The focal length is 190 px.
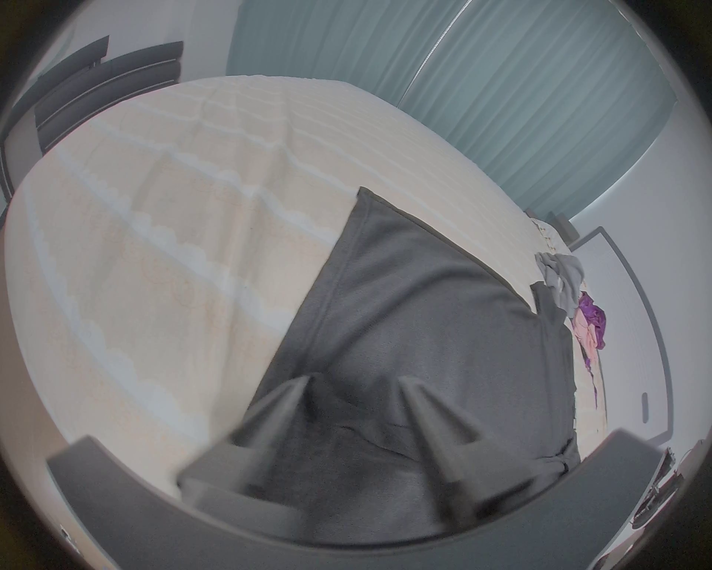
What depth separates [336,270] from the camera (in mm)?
135

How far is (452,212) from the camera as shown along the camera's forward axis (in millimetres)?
281

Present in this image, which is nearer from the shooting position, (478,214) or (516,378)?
(516,378)

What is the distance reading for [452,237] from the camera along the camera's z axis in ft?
0.775

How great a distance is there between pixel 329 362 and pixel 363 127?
433 mm

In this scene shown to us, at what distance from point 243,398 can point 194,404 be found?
26mm

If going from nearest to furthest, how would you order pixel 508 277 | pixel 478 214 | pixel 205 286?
pixel 205 286 → pixel 508 277 → pixel 478 214

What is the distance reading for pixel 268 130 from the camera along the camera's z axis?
0.628 feet

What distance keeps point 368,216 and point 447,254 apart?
0.099 metres

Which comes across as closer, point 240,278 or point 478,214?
point 240,278

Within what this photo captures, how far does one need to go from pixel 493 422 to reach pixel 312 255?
0.690 feet

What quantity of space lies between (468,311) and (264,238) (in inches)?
7.46

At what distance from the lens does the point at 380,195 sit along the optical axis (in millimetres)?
210

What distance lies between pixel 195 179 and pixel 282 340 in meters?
0.153

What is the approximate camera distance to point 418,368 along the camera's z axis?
0.400 ft

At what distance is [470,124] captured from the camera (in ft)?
3.117

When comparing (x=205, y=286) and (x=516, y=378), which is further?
(x=516, y=378)

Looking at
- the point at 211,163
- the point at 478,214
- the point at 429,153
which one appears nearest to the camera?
the point at 211,163

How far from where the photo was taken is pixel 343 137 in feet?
0.847

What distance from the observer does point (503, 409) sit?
135mm

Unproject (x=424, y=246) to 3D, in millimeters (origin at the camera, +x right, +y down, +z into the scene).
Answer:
(69, -39, 185)

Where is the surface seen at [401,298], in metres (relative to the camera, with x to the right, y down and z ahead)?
(0.035, 0.010, 0.143)

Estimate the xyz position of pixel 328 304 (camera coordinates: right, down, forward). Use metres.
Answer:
(-0.017, 0.012, 0.120)
